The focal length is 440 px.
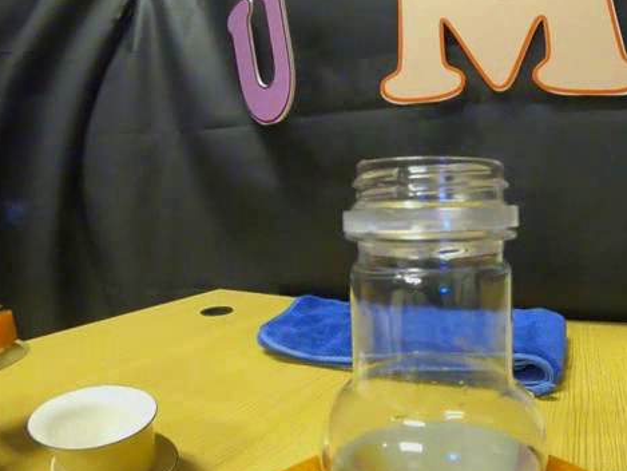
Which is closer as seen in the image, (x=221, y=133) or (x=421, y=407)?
(x=421, y=407)

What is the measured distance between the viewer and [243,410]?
0.300 m

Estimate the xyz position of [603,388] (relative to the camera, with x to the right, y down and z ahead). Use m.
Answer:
(0.218, 0.135, 0.253)

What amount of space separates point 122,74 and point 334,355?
0.672 meters

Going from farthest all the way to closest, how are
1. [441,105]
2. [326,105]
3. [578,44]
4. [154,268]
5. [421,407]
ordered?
[154,268] → [326,105] → [441,105] → [578,44] → [421,407]

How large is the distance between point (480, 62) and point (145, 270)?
0.689 m

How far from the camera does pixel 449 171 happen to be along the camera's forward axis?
84mm

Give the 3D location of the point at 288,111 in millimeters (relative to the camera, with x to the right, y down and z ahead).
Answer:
(-47, -207, 617)

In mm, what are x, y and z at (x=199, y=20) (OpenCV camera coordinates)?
(-255, -466, 716)

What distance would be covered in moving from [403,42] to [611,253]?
1.302 feet

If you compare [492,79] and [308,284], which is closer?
[492,79]

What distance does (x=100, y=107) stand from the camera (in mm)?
679

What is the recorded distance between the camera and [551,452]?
188 mm

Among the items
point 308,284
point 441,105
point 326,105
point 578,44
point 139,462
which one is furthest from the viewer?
point 308,284

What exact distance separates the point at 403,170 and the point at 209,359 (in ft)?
1.294

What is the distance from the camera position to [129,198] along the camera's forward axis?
29.44 inches

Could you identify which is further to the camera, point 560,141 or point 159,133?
point 159,133

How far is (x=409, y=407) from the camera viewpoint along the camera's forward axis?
0.279ft

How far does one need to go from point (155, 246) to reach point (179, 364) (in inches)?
16.49

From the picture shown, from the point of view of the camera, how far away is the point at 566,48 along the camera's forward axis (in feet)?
1.254

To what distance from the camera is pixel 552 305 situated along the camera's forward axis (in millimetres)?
441

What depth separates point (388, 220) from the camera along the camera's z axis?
0.087 meters

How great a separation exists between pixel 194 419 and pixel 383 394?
25.2cm
